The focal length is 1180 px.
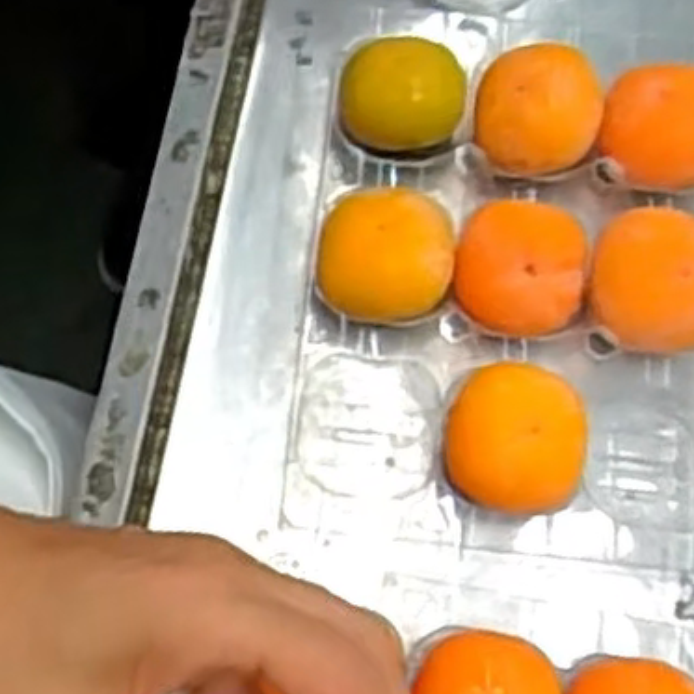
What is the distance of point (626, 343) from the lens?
1.512ft

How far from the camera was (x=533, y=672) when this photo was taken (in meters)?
0.422

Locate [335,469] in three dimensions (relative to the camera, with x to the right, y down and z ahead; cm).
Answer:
(-0.4, 4.8, 46.9)

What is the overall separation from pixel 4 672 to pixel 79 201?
109.5 centimetres

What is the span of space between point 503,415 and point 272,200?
0.141 metres

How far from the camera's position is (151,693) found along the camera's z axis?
280 millimetres

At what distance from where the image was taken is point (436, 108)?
47.9cm

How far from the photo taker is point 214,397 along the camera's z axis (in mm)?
474

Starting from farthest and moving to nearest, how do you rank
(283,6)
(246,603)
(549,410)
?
(283,6) → (549,410) → (246,603)

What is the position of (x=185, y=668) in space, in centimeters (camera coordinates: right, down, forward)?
(-3.7, 7.3, 27.4)

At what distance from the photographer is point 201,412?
47.2cm

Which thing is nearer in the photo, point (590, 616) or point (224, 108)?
point (590, 616)

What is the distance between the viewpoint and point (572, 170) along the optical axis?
0.481 metres

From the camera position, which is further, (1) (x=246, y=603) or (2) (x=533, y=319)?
(2) (x=533, y=319)

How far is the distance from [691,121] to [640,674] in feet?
0.695

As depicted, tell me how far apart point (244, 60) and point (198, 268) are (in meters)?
0.100

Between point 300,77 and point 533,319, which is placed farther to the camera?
point 300,77

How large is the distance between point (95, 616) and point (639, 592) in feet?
0.823

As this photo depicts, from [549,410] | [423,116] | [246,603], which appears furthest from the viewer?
[423,116]

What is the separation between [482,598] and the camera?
0.442m

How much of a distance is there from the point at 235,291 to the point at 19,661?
23.6 centimetres

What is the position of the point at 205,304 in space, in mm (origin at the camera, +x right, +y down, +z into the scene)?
(-58, -18, 483)

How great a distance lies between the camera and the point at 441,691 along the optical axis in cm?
41.0
